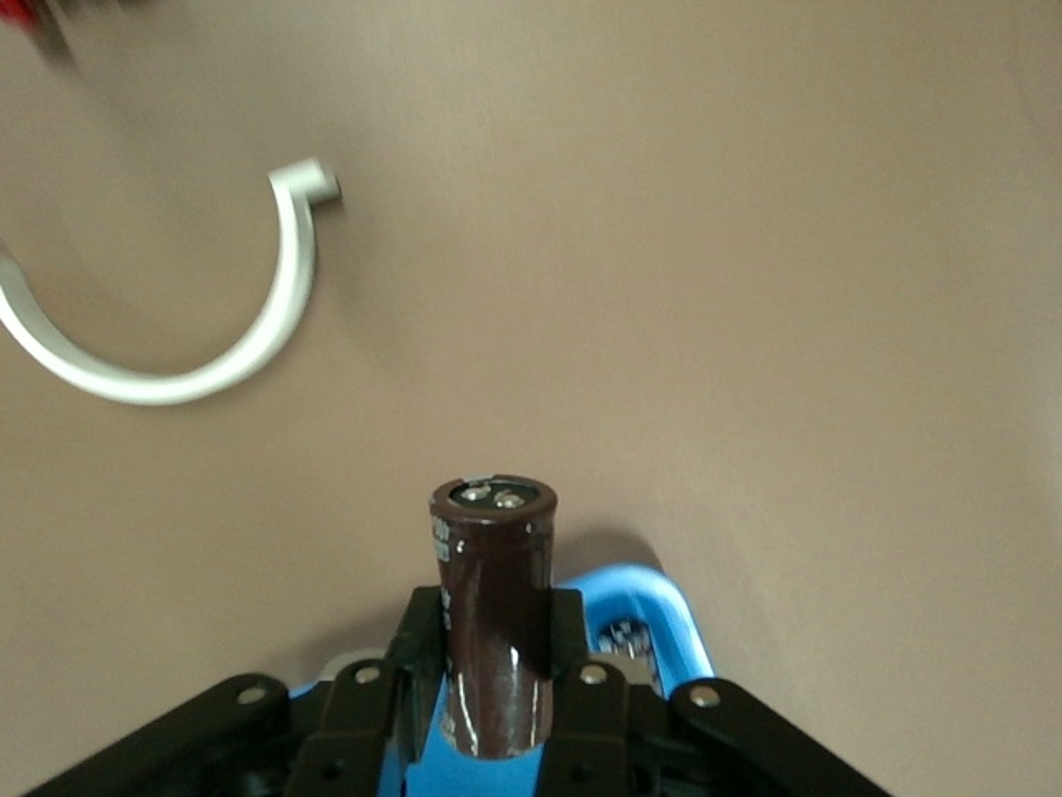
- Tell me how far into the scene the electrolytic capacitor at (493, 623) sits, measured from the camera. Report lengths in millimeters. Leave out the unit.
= 142
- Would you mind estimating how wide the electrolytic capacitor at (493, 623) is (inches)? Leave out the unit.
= 1
